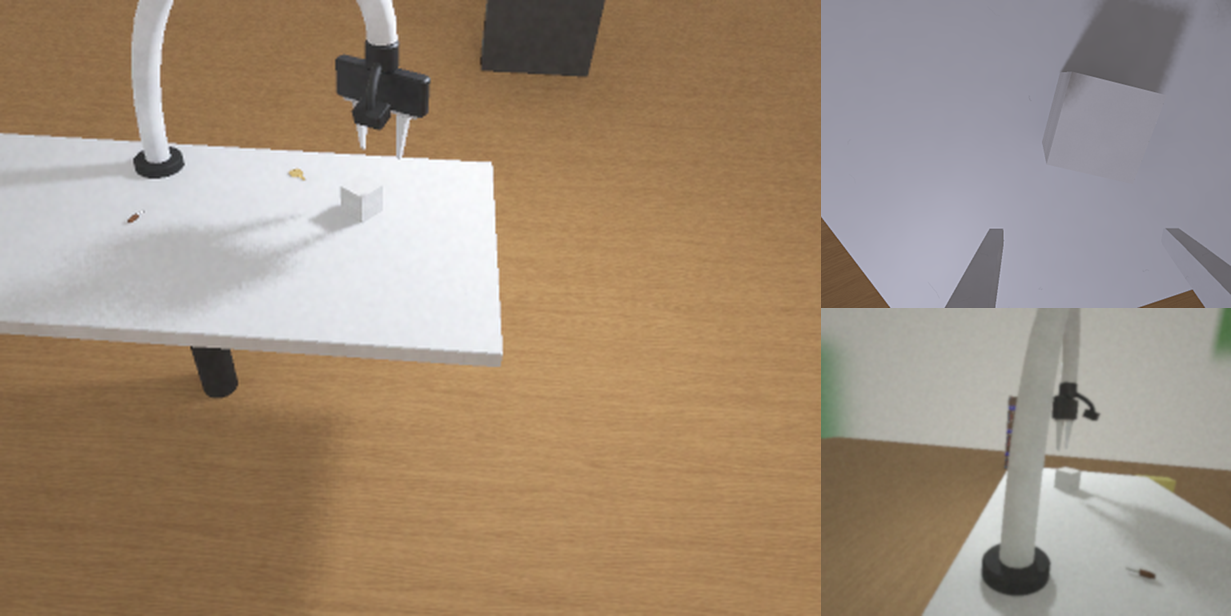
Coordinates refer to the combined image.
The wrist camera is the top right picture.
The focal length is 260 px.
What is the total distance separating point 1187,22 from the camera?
0.18 metres

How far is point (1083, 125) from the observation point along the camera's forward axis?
0.478 feet

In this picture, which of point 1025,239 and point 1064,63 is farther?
point 1025,239

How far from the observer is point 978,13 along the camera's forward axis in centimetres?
17.8

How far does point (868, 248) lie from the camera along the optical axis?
0.23 m

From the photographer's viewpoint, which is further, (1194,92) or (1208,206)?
(1208,206)

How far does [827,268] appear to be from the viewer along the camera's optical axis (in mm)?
1038

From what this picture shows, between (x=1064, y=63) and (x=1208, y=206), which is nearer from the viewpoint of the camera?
(x=1064, y=63)

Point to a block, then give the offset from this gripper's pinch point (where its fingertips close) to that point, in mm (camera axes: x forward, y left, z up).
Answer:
(1100, 126), offset (39, -18, 48)

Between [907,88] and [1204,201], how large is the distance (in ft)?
0.83

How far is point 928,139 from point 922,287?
0.471 feet

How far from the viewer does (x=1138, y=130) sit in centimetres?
14.6

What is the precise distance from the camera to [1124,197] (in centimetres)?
21.6

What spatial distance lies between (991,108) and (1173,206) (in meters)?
0.17

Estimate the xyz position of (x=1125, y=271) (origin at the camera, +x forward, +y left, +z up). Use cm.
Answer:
(23.7, -9.0, -10.6)

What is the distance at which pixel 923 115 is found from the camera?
19.8 centimetres

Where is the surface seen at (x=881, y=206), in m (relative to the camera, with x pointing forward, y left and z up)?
(0.220, 0.122, -0.044)

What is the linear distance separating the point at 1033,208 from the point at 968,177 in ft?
0.20
